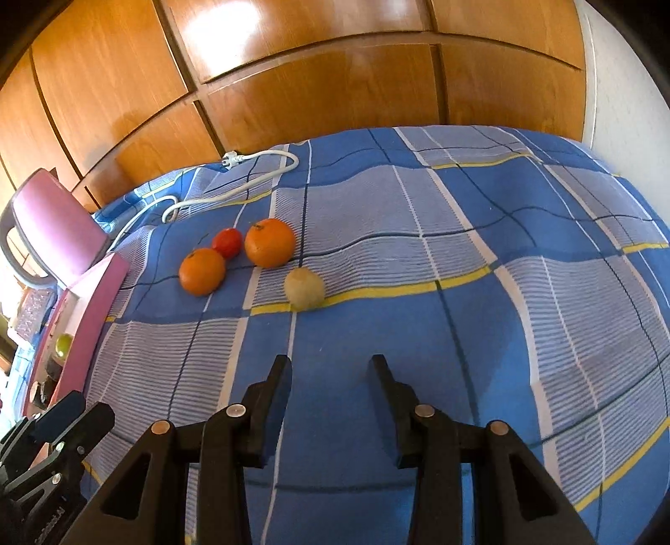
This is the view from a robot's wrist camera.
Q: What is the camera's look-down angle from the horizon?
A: 45°.
